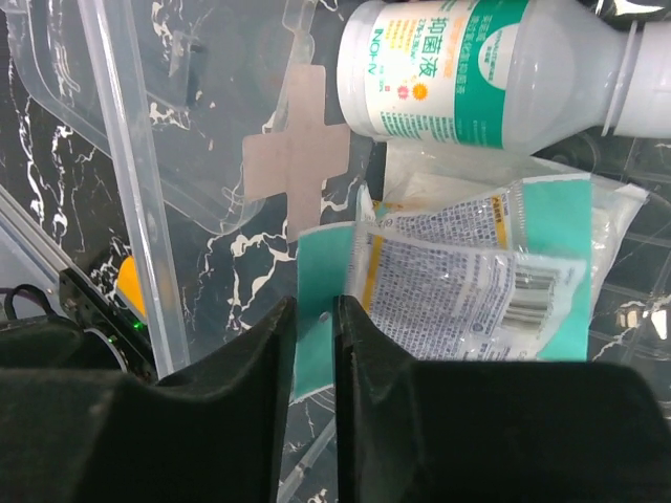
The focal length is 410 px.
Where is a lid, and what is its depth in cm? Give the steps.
Location: (646, 112)
Edges: (642, 38), (642, 135)
Span in pixels = 135 − 38 = 97 px
Real span ≈ 2.4 cm
Distance = focal length × real span ÷ span in pixels = 410 × 2.4 ÷ 97 = 10.1 cm
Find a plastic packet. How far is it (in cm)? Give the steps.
Location: (451, 303)
Edges: (347, 283), (563, 320)
Span in pixels = √((563 − 347)² + (320 − 283)²) = 219 px
Real span ≈ 7.6 cm
Distance = focal length × real span ÷ span in pixels = 410 × 7.6 ÷ 219 = 14.2 cm
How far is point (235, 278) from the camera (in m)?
0.283
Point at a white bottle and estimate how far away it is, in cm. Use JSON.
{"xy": [516, 75], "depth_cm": 11.1}
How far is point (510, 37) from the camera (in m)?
0.110
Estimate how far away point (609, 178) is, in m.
0.142
